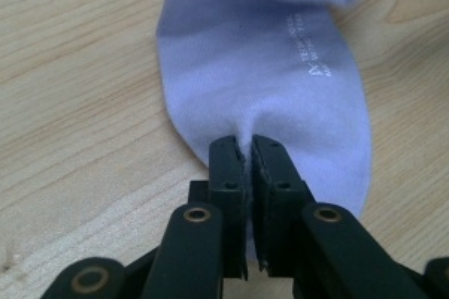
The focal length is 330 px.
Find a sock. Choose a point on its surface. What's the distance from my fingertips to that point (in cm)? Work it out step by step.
Where the fingertips would meet: at (238, 166), depth ≈ 11.4 cm
Sock: at (261, 74), depth ≈ 11.6 cm
Ahead = object depth - fingertip depth = 11.6 - 11.4 = 0.2 cm
Right of the fingertips ≈ 0.9 cm
Down from the fingertips ≈ -3.3 cm
Total distance = √(ahead² + right² + down²) = √(0.2² + 0.9² + (-3.3)²) = 3.4 cm
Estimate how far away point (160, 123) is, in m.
0.127
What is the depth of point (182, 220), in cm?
6.7
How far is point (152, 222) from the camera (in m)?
0.113
